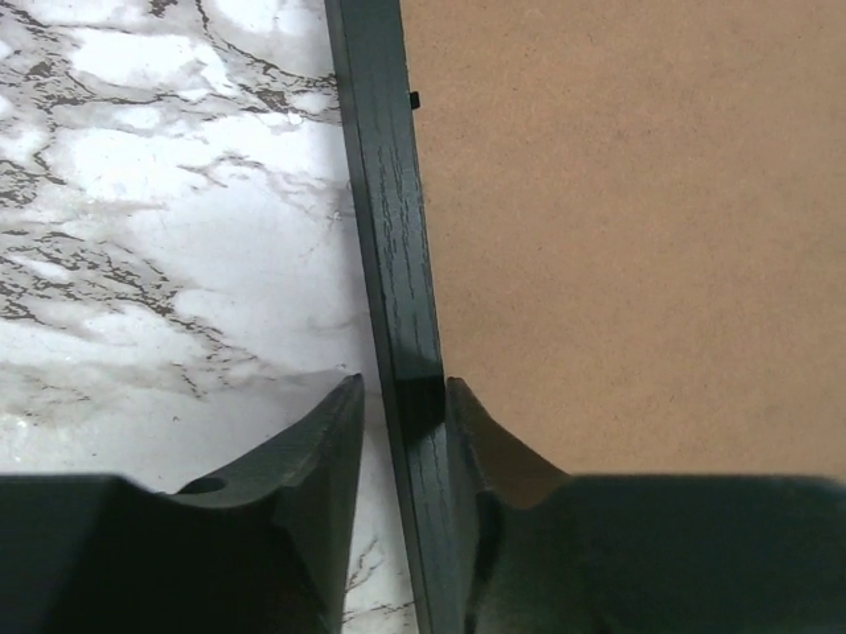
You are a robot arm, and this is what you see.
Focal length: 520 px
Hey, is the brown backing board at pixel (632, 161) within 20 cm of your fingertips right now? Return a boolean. True
